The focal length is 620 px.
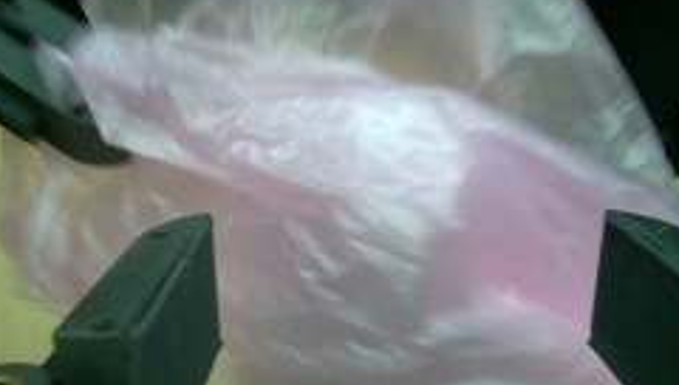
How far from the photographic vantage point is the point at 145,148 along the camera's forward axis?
0.385 feet

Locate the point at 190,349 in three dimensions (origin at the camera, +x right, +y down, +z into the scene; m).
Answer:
(-0.019, 0.021, 0.080)

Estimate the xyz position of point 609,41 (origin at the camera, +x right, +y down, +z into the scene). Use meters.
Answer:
(0.664, -0.371, 1.498)

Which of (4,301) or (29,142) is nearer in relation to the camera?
(29,142)

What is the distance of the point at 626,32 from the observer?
1.466m

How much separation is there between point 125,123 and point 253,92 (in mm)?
27

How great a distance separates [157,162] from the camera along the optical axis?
0.120m

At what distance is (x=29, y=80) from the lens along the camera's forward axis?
140 millimetres

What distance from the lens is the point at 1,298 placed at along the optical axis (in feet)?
1.166

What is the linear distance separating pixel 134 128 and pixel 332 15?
64 millimetres

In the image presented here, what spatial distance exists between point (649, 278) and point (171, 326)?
6.3cm

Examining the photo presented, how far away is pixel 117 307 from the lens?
0.069 m

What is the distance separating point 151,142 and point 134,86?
0.054 ft

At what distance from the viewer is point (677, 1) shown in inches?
53.94

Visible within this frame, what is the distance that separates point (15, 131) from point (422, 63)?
0.100m

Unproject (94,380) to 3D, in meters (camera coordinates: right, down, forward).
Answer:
(-0.026, 0.020, 0.065)

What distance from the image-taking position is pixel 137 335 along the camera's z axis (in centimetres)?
6.4

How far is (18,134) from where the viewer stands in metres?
0.143

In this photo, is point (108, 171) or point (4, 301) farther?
point (4, 301)
